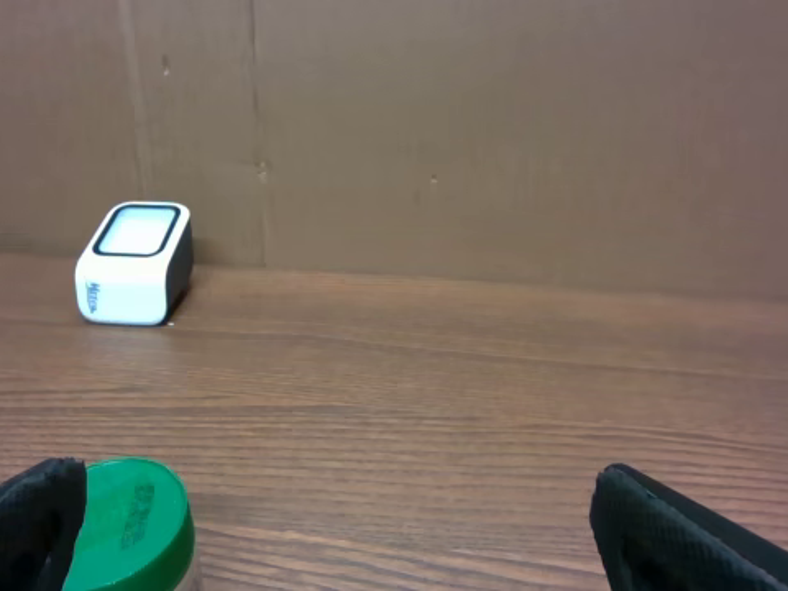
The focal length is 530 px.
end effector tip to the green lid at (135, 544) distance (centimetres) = 14.3
